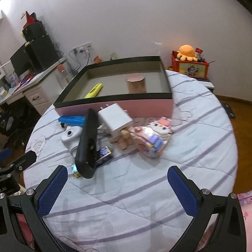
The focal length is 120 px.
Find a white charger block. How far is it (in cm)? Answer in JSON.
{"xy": [115, 120], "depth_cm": 19.3}
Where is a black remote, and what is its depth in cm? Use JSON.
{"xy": [88, 143], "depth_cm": 18.5}
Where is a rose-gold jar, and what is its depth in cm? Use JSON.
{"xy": [136, 84], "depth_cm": 24.8}
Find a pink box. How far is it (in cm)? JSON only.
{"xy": [138, 104], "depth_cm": 22.6}
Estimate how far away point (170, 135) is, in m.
0.205
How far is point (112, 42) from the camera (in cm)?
93.0
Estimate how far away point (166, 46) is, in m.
0.837
